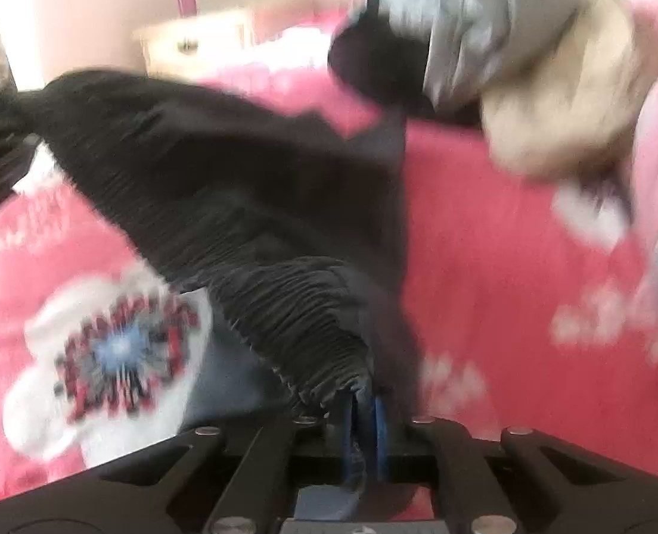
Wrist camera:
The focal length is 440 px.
What depth does the camera see pixel (62,147) at?
Estimated at 0.148 m.

What's the camera depth reading for pixel (427,19)?
Looks like 0.490 m.

Quick one: depth of pixel (486,340)?
0.295 m, roughly.

0.1 m: is pixel (93,138) farther than that from the camera? Reply YES or NO.
YES

From where the camera sits, does pixel (263,471) lie nearer than pixel (426,406)? Reply YES or NO.
YES

